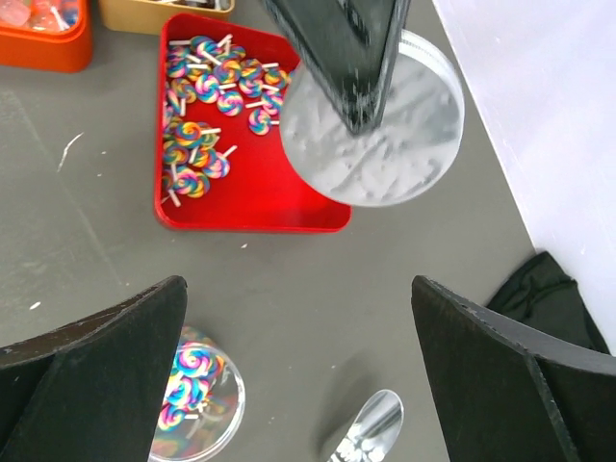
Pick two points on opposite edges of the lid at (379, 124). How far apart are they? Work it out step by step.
Actual size: about 8.3 cm
Endpoints: (288, 157), (462, 95)
Apparent size = sqrt((462 - 288)^2 + (157 - 95)^2) = 185 px
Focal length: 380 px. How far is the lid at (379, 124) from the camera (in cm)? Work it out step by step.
Depth = focal length * actual size / apparent size = 380 * 8.3 / 185 = 17.0 cm
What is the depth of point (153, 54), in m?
0.366
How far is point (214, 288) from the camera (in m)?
0.375
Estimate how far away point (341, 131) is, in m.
0.172
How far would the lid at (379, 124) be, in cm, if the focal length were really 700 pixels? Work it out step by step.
Depth = focal length * actual size / apparent size = 700 * 8.3 / 185 = 31.4 cm
